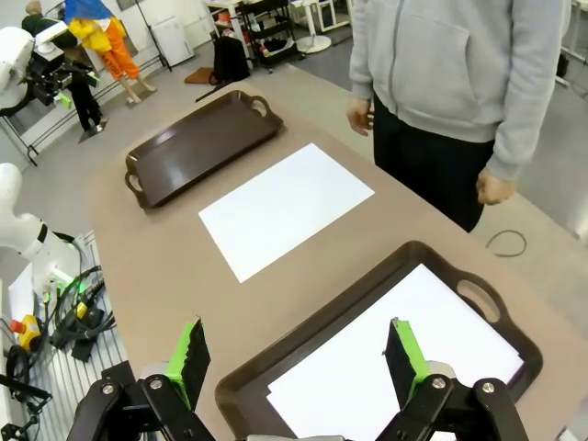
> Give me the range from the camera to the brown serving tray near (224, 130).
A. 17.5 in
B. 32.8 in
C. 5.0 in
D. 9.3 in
B
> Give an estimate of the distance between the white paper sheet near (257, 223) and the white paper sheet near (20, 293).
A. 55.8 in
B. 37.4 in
B
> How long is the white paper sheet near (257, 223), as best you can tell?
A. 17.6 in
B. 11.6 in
B
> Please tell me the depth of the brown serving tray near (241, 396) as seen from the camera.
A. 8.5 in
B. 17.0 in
B
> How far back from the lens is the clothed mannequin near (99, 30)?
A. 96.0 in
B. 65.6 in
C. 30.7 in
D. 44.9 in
A
